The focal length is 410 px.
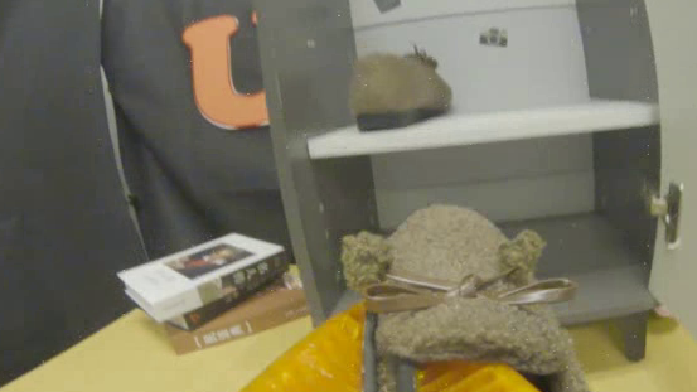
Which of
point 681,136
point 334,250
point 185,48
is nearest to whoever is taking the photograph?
point 681,136

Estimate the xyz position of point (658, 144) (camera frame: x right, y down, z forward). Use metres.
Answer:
(0.284, -0.044, 0.291)

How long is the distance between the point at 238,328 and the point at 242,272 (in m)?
0.101

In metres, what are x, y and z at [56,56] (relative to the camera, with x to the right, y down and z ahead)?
(-0.722, -0.348, 0.731)

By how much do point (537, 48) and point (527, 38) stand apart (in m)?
0.023

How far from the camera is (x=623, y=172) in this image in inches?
15.94

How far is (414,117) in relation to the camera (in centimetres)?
38.9

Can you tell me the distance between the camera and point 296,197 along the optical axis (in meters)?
0.363

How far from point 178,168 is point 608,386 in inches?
37.39

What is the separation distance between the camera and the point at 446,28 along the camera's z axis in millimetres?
548

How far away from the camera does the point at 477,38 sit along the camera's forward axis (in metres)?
0.542

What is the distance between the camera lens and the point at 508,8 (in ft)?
1.679

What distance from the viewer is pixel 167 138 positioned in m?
0.894

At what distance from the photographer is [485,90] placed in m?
0.565

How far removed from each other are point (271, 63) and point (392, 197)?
338 millimetres

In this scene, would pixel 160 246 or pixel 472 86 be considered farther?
pixel 160 246

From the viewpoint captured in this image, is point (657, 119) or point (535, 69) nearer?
point (657, 119)

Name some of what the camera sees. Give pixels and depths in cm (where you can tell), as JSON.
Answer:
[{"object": "white shelf", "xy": [493, 127]}, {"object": "fuzzy brown bow-tied slipper", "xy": [461, 290]}, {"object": "open grey shoe cabinet", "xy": [305, 62], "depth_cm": 39.7}]
